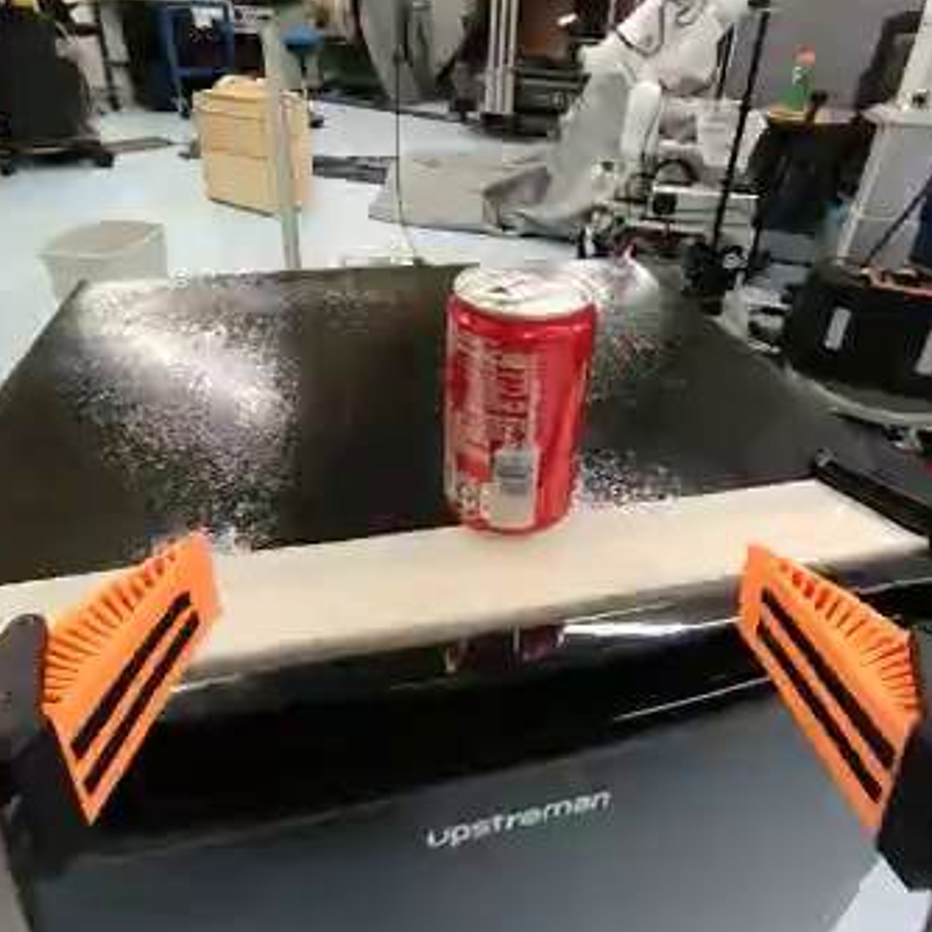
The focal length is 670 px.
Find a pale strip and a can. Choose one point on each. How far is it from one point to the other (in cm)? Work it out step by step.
Pale strip: at (274, 606), depth ≈ 25.0 cm
Can: at (520, 445), depth ≈ 26.0 cm
Offset in the image plane ≈ 11.0 cm
Depth offset = 26.0 - 25.0 = 1.0 cm
Distance = √(offset in the image plane² + depth offset²) = √(11.0² + 1.0²) = 11.0 cm
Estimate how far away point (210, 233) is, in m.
3.243
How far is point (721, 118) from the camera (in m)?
2.442
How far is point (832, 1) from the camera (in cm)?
291.1
